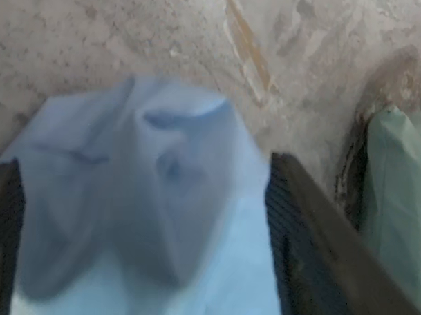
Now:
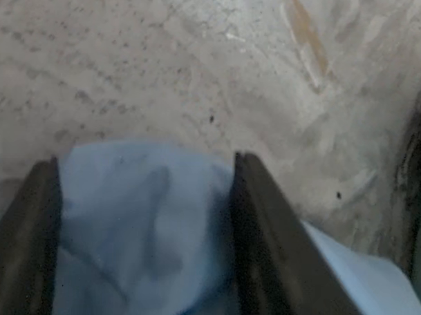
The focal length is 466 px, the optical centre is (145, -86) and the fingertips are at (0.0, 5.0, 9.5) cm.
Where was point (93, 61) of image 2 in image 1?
[33, 82]
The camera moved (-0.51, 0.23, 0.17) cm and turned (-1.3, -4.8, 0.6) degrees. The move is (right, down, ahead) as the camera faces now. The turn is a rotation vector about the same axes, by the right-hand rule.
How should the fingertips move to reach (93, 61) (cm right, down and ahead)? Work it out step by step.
In image 1: (33, 82)
Lens distortion: small
With the camera's turn undone = (33, 82) rotated by (1.3, 4.8, -0.6) degrees = (76, 68)
Shift in x = 76 - 93 = -17 px
Pixels from centre = 76 - 145 = -69 px
Depth = (focal length * move right - pixels from centre * move ahead) / shift = (466 * (-0.51) - (-69) * 0.17) / (-17) = (-237.66 - (-11.73)) / (-17) = -225.93 / (-17) = 13.3 cm
Right of the camera ~ -1.5 cm
Down from the camera ~ 3.9 cm
Offset = (right, down, depth) - fingertips = (-1.5, 3.9, 13.3) - (0.0, 5.0, 9.5) = (-1.5, -1.1, 3.8) cm
Between the fingers? no
